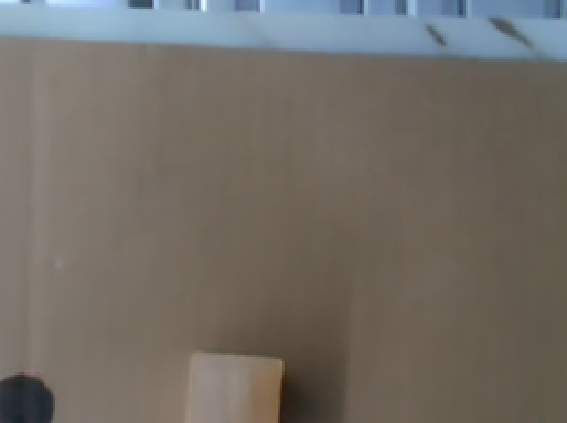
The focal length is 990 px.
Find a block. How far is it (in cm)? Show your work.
Pixel: (234, 382)
Opposite edges: (189, 398), (279, 404)
Apparent size = √((279 - 189)² + (404 - 398)²) = 90 px
True size ≈ 2.9 cm
Distance from the camera = focal length · true size / apparent size = 990 · 2.9 / 90 = 31.9 cm
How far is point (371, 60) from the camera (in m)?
0.361
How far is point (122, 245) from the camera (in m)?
0.346
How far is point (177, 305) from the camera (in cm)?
34.6
